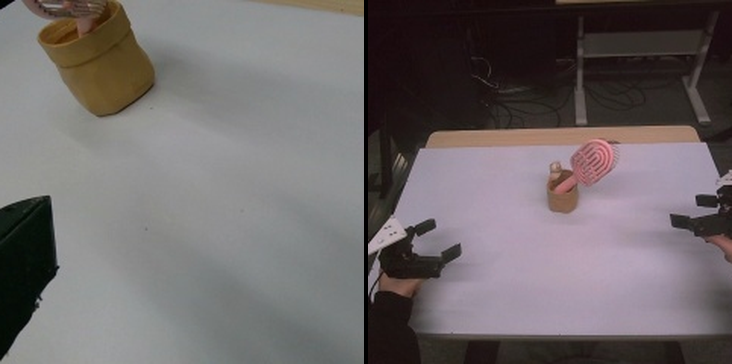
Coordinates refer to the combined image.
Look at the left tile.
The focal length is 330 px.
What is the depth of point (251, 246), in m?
0.20
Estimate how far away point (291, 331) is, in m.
0.17
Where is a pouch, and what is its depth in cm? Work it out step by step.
Pixel: (100, 66)
Opposite edges: (63, 78), (135, 41)
Apparent span = √((135 − 63)² + (78 − 41)²) = 81 px
Physical span ≈ 7.1 cm
Depth = focal length × physical span / apparent span = 330 × 7.1 / 81 = 28.9 cm
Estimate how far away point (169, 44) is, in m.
0.37
